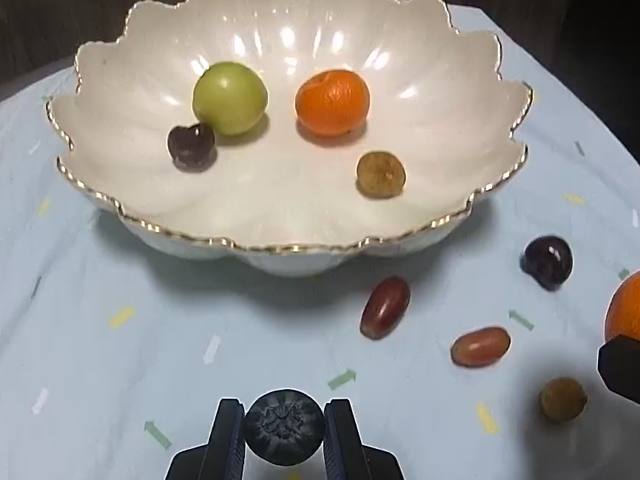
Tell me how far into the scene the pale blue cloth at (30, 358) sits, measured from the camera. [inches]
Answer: It's roughly 9 inches from the lens.
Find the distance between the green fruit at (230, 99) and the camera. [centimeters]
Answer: The depth is 26 centimeters.
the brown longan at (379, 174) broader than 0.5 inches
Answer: Yes
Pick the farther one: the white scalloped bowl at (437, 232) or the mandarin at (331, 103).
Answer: The mandarin, it's more distant.
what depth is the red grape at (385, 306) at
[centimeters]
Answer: It's 22 centimeters away.
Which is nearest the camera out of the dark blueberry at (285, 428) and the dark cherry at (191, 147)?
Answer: The dark blueberry is closer to the camera.
